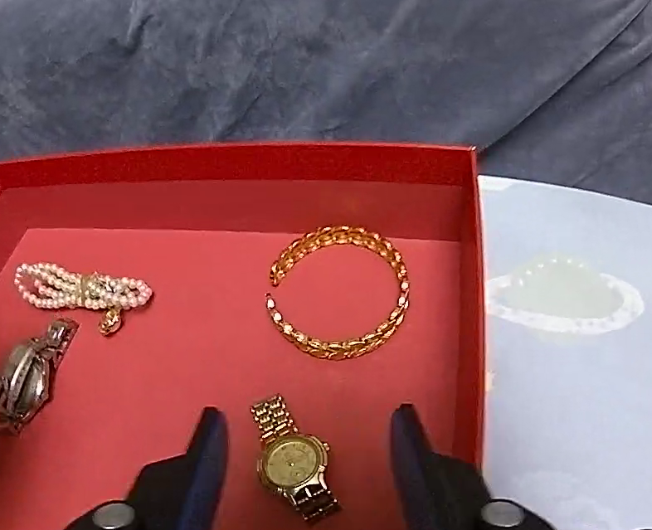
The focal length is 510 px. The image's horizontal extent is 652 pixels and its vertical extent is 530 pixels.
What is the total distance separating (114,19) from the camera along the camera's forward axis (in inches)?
24.70

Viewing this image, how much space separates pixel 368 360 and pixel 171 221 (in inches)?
4.56

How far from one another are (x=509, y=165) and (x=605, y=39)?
8.30 inches

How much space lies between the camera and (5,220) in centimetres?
23.8

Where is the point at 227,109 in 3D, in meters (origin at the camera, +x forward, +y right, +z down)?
(0.678, -0.135, -0.217)

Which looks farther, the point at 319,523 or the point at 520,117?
the point at 520,117

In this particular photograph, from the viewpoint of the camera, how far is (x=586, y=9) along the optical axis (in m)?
0.498

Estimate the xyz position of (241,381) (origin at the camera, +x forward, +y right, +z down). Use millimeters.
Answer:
(183, -31, 43)

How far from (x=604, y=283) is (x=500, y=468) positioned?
0.094 meters

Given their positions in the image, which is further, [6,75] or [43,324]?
[6,75]

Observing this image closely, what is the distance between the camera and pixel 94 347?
201 millimetres

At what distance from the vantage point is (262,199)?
213 millimetres

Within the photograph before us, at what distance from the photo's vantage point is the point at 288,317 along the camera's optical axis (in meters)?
0.198

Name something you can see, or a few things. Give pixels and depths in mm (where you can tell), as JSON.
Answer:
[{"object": "shallow red cardboard tray", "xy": [477, 294], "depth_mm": 140}, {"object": "open gold chain-link bangle", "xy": [340, 290]}, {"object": "white pearl bracelet", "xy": [83, 286]}, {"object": "gold metal wristwatch", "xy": [294, 469], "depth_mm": 145}]

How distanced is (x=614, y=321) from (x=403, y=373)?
0.294ft

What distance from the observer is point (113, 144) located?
0.766m

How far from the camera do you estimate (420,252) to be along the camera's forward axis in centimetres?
20.9

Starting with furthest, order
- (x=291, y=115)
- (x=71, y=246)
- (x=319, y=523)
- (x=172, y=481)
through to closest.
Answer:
(x=291, y=115) → (x=71, y=246) → (x=319, y=523) → (x=172, y=481)
